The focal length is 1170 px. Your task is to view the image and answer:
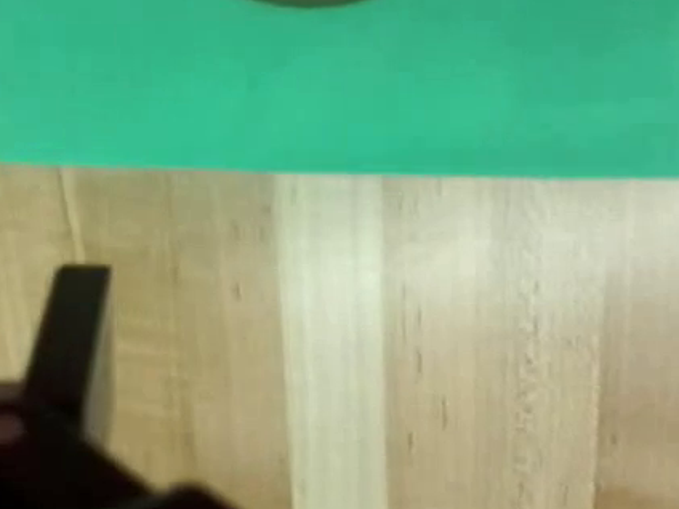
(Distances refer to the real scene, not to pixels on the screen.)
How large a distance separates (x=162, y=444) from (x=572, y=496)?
0.110m

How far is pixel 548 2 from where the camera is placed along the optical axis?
0.229m

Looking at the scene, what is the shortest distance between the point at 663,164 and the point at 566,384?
8.1cm

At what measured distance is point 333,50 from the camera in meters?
0.237

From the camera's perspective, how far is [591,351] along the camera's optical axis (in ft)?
0.978

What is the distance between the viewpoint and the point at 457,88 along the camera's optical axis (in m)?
0.238

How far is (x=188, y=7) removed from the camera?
23.7 centimetres

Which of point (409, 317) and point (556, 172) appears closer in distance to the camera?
point (556, 172)

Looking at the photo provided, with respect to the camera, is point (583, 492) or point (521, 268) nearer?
point (521, 268)

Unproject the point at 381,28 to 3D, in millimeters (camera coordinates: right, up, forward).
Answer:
(8, 45, 234)

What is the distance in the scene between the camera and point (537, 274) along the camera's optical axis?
0.292 meters

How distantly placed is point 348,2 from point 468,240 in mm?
79

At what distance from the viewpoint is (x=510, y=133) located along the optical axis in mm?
241

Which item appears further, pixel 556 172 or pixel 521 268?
pixel 521 268

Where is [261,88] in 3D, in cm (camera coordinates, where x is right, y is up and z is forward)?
(-1.6, 3.5, 24.2)

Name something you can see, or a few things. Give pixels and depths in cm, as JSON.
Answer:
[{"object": "green foam block", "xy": [338, 92], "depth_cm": 24.1}]

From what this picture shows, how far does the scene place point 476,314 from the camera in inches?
11.74

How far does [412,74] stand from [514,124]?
23 mm
